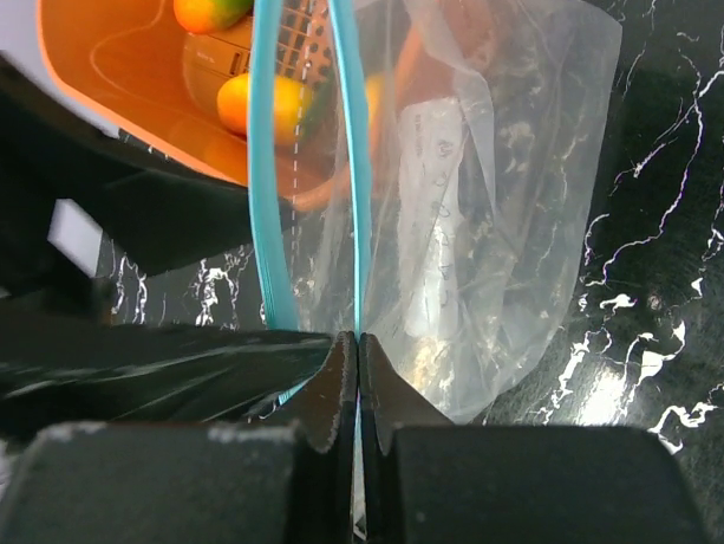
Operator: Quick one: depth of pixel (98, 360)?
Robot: 11.3 centimeters or so.
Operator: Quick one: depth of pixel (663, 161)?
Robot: 31.9 centimeters or so.
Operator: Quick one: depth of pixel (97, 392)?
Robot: 11.6 centimeters or so.
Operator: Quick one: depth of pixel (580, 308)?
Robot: 35.1 centimeters or so.
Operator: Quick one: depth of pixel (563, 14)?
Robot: 34.1 centimeters or so.
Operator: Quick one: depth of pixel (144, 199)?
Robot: 18.3 centimeters or so.
